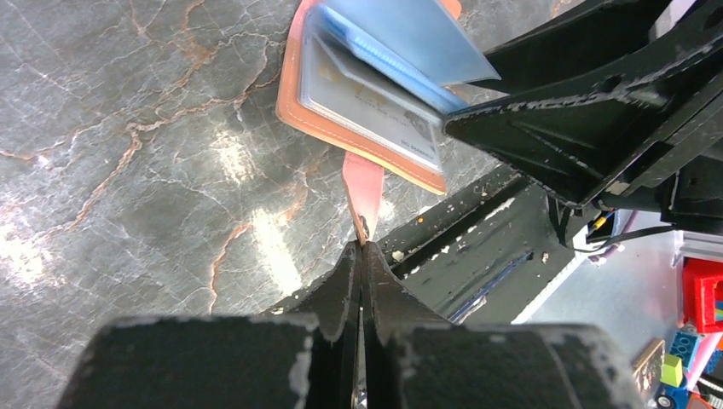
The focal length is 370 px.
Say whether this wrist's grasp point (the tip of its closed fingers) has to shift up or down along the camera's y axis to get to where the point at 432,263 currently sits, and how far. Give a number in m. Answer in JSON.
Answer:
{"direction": "down", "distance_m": 0.025}

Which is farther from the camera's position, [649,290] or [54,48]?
[649,290]

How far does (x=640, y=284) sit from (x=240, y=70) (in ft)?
2.023

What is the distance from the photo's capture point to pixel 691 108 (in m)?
0.129

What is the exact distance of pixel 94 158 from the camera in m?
0.154

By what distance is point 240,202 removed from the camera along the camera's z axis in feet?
0.629

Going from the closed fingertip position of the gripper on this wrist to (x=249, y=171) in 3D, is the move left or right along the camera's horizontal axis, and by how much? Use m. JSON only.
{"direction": "left", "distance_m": 0.060}

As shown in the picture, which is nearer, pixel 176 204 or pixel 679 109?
pixel 679 109

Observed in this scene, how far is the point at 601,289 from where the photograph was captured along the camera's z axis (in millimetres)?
463

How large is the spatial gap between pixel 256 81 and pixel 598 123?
162 mm

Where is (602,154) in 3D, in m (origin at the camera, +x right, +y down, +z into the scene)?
(0.107, -0.024, 0.167)

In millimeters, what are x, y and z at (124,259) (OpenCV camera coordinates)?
(-109, 24, 164)

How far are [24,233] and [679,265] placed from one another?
849mm

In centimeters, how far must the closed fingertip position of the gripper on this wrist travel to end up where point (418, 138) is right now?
8.1

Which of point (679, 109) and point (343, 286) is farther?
point (679, 109)

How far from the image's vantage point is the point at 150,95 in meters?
0.163

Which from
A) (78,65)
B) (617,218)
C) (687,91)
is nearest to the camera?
(687,91)

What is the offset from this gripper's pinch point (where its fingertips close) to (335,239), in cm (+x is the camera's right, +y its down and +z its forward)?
(-1.8, 0.2, 7.9)

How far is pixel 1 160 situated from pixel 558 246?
422mm

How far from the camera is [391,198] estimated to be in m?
0.250

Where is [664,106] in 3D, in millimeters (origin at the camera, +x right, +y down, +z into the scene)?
(110, -37, 136)

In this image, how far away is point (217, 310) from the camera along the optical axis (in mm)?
191

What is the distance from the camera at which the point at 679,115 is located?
13.2 cm

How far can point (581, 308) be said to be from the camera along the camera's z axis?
43.4 centimetres

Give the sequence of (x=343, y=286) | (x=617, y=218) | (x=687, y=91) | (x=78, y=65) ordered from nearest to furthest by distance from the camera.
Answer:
1. (x=343, y=286)
2. (x=687, y=91)
3. (x=78, y=65)
4. (x=617, y=218)

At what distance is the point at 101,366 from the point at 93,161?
15.8 centimetres

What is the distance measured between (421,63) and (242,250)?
0.445 ft
